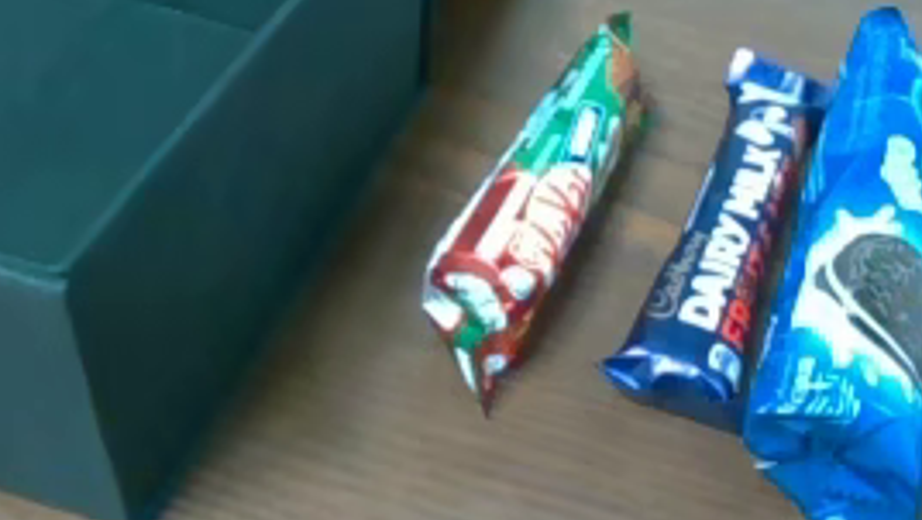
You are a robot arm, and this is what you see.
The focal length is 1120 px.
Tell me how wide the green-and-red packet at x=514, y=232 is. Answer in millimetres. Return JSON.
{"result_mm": 27}

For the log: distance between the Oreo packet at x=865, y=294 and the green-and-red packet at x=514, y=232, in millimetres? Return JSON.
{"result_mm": 90}

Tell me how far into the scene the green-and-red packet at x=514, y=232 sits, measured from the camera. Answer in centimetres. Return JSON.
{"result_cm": 28.7}

